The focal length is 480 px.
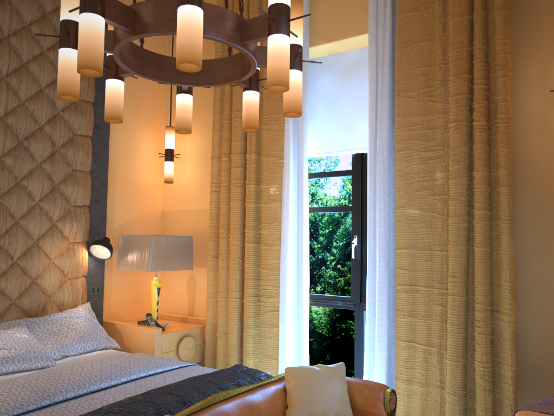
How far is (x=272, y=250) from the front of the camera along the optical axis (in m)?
3.88

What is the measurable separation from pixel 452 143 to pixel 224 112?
1965mm

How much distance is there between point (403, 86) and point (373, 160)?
0.55 metres

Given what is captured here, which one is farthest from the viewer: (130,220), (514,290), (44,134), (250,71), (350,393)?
(130,220)

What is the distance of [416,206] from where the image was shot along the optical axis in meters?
3.27

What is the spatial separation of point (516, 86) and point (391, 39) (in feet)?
3.02

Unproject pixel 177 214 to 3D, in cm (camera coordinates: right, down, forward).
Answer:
(-98, -3, 469)

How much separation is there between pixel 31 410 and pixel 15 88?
7.66 feet

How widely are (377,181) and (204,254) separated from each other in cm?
185

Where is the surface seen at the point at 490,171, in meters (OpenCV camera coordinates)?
(1.34, -0.29, 3.02)

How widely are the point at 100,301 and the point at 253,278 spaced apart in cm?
136

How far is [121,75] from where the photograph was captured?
231cm

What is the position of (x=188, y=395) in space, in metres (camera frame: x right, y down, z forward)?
(-0.44, 0.88, 2.39)

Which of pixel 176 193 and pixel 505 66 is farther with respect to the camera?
pixel 176 193

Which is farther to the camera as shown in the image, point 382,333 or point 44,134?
point 44,134

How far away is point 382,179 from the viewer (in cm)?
340

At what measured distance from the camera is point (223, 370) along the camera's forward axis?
291 cm

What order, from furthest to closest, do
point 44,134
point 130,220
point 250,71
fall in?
point 130,220 > point 44,134 > point 250,71

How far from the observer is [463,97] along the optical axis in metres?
3.07

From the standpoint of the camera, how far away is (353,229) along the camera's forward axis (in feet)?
12.9

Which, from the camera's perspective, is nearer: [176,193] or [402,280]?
[402,280]

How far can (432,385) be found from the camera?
3.15m

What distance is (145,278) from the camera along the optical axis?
4.61 meters
